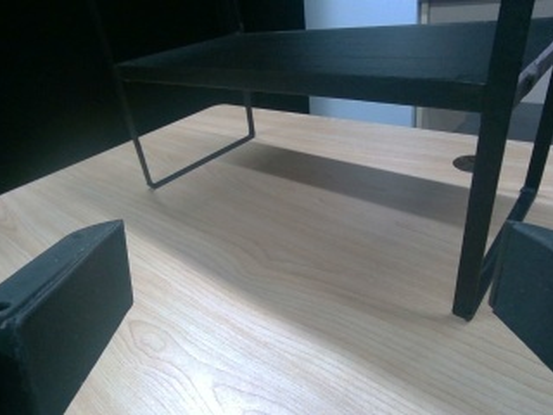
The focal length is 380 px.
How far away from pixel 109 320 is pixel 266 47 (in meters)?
0.434

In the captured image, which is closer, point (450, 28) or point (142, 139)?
point (450, 28)

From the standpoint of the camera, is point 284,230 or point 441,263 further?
point 284,230

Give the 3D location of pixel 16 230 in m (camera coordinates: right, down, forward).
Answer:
(-0.388, 0.035, 0.554)

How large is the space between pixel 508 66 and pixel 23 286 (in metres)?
0.250

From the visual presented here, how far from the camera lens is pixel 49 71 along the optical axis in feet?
2.895

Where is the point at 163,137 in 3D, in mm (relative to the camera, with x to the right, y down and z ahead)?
(-254, -157, 840)

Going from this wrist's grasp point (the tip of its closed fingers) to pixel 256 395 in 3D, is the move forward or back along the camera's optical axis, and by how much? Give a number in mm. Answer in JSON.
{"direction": "forward", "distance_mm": 159}

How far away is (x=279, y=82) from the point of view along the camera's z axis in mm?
327

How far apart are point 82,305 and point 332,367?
246 millimetres

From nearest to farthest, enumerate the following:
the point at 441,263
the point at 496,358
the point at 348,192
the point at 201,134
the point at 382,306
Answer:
the point at 496,358
the point at 382,306
the point at 441,263
the point at 348,192
the point at 201,134

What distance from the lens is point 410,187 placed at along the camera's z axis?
0.488 m

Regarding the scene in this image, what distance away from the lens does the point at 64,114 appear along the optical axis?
93.1 cm

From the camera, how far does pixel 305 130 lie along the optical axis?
2.425ft

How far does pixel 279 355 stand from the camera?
0.976ft

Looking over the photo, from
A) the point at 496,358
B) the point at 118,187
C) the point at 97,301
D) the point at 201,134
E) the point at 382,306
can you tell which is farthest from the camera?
the point at 201,134

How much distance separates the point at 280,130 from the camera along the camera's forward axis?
2.496 feet

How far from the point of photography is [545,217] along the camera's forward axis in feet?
1.288

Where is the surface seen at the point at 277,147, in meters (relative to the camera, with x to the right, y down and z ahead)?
(0.002, -0.107, 0.678)

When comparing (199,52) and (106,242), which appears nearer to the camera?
(106,242)

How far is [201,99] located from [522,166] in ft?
2.969

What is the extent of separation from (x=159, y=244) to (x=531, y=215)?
42.3 centimetres

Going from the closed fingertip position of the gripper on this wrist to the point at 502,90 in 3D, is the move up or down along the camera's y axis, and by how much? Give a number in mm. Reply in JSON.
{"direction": "up", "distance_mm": 77}

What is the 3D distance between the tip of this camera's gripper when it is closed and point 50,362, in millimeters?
70

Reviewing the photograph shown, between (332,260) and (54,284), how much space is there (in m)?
0.339

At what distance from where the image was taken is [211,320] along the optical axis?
341mm

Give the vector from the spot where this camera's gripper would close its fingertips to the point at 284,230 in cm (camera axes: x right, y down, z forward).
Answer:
(0.1, 1.9, 33.7)
